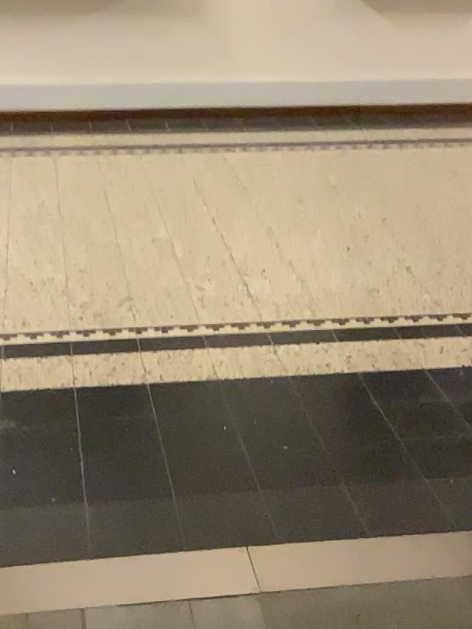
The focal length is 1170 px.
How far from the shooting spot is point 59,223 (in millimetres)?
4495

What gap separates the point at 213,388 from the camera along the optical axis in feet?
10.7

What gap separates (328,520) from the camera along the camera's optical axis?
2657 millimetres

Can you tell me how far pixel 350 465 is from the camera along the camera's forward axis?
2.90 metres

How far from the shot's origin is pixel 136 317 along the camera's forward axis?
3671 mm

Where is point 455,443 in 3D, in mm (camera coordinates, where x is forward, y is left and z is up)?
(3013, -551, -319)

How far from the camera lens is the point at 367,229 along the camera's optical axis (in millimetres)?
4492

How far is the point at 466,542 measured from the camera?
257 centimetres

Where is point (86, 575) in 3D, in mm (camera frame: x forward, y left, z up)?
(2445, 300, -520)

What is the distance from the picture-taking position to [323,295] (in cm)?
389

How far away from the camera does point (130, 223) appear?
4494 millimetres
